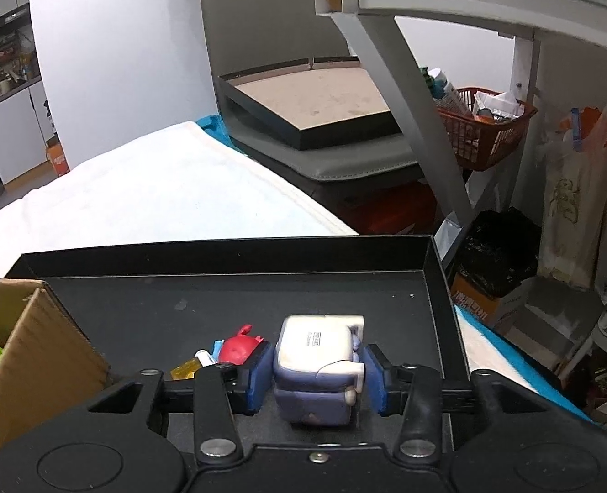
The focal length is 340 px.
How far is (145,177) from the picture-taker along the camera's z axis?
46.5 cm

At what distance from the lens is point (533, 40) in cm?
40.8

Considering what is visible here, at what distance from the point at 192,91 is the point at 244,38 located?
2.937ft

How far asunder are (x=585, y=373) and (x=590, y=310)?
0.137 metres

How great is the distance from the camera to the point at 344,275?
253 millimetres

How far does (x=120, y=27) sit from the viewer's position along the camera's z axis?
1100 mm

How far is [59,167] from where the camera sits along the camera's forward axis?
171.9cm

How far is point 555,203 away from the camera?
394mm

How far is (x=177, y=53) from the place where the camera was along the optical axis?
131.9 centimetres

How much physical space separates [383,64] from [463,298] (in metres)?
0.475

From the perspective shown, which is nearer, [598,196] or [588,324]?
[598,196]

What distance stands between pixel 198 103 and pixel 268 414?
5.361 feet

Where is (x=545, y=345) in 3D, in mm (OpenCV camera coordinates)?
(587, 232, 646)

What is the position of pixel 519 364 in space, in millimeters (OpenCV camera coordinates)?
(141, 76, 180)

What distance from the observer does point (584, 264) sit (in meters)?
0.369

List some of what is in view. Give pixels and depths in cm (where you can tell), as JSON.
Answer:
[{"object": "tray floor", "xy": [172, 305], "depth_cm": 24.7}, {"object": "red basket", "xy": [483, 136], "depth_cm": 38.7}, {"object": "box wall", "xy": [35, 355], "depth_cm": 12.3}, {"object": "grey desk leg", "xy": [424, 118], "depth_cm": 35.4}, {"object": "red crab toy", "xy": [241, 348]}]

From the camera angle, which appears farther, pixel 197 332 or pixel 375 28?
pixel 375 28

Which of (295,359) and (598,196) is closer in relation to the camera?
(295,359)
